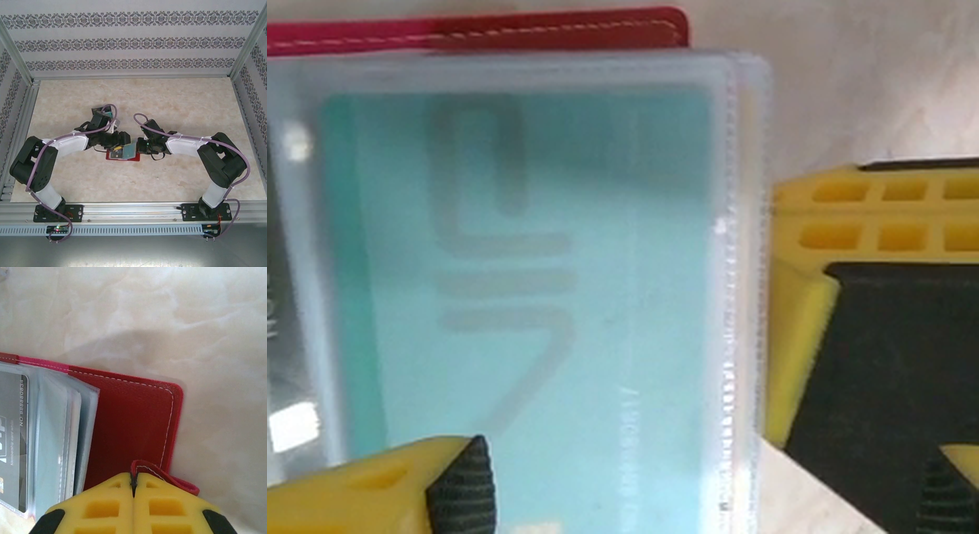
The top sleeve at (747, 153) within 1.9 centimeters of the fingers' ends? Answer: No.
